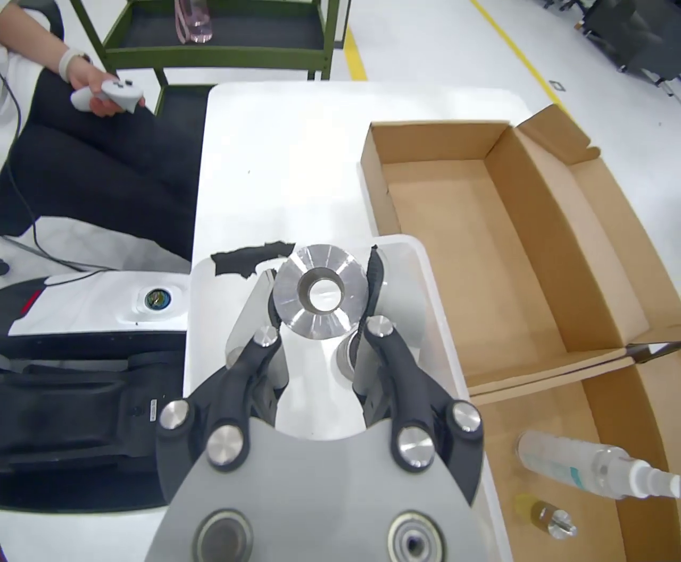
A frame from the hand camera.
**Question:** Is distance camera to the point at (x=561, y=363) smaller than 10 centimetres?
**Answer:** No.

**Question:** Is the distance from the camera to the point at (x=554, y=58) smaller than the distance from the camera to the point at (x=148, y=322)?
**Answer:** No.

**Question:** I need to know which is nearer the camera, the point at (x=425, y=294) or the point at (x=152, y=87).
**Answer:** The point at (x=425, y=294).

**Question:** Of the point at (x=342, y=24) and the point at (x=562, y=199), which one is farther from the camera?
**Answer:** The point at (x=342, y=24).

